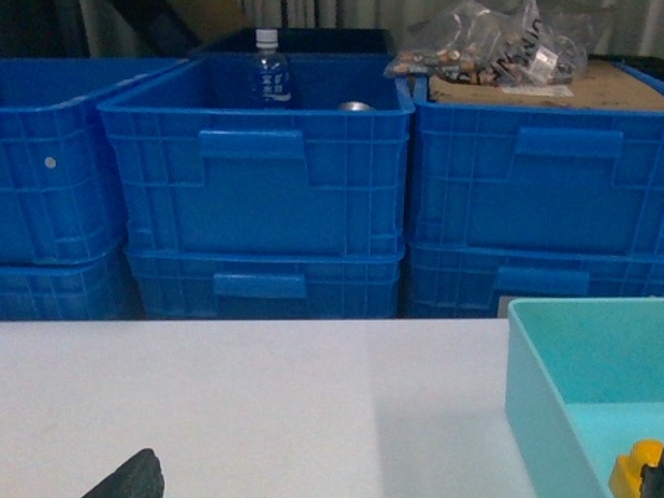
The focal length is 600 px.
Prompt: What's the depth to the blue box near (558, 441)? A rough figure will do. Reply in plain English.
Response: Looks like 355 mm.

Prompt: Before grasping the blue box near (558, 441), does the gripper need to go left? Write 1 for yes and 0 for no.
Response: 0

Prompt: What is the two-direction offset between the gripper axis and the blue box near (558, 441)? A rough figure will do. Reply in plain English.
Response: It's 111 mm right and 171 mm down in the gripper's frame.

